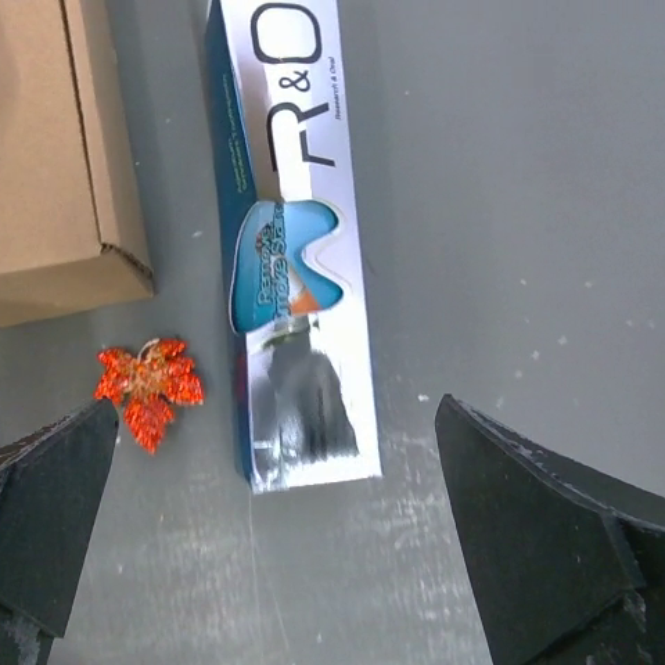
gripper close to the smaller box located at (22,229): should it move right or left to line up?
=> left
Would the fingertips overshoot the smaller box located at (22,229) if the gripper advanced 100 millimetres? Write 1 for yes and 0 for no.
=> 1
